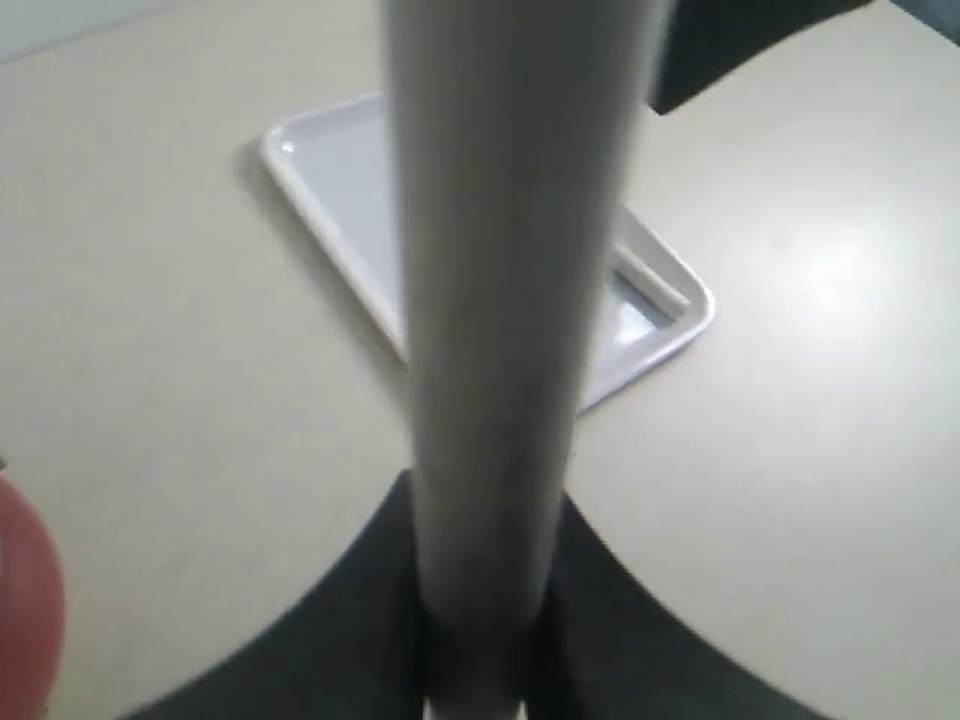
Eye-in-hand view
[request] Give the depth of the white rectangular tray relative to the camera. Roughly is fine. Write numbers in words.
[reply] Forty-eight centimetres.
